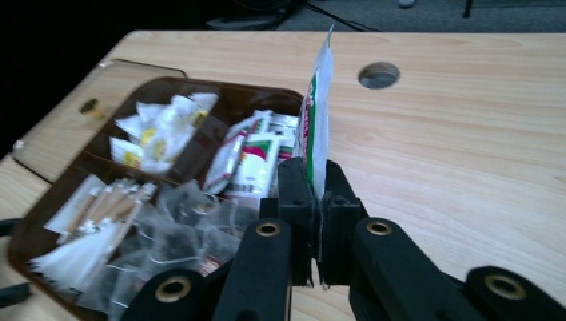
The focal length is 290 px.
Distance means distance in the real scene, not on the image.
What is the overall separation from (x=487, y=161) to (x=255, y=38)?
377mm

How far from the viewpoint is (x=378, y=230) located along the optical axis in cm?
7.1

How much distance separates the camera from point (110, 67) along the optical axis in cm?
55.6

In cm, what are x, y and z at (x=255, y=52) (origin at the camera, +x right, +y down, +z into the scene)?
(-4.2, -16.9, 45.6)

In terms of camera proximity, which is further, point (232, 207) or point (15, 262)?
point (15, 262)

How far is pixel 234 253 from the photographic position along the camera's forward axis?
226mm

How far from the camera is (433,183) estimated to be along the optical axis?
0.873 feet

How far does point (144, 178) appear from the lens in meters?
0.305

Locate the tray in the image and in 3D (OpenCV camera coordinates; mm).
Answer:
[40,214], at (-251, 57, 299)

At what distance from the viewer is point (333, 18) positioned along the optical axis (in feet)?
5.070

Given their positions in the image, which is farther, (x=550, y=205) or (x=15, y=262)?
(x=15, y=262)

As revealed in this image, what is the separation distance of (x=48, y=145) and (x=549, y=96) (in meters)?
0.665

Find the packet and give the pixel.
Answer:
[319,106]

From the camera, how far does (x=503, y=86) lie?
0.302 meters

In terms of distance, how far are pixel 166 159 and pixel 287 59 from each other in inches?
8.99

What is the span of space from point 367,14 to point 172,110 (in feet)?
4.742

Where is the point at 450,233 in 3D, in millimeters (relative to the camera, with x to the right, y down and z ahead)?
(139, 61, 239)

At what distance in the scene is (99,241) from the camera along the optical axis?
263 mm

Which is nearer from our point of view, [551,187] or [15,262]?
[551,187]
